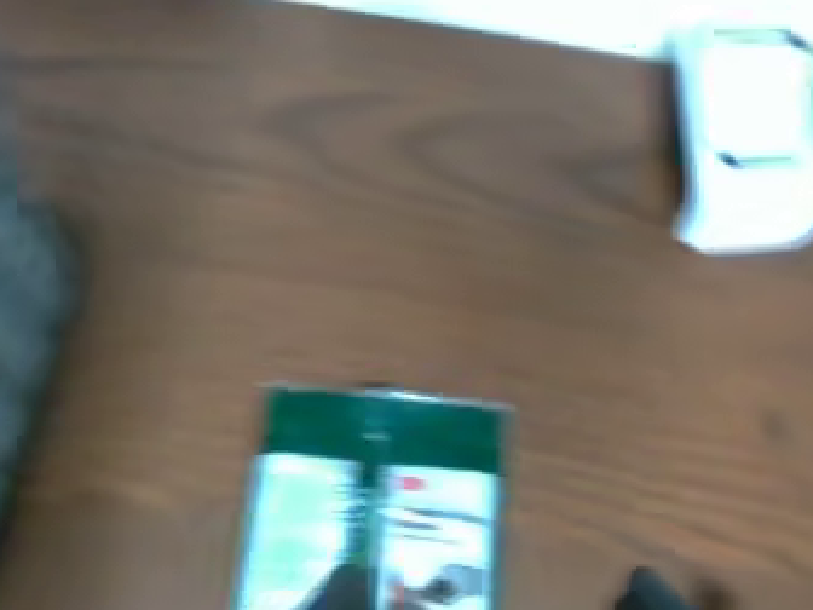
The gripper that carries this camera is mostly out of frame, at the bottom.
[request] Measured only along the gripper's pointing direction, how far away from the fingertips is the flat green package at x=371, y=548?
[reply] Approximately 0.256 m.
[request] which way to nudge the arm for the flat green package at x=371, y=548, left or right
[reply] Left.
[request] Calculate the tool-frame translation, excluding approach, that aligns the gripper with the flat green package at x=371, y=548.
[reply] Left 0.062 m and down 0.218 m.
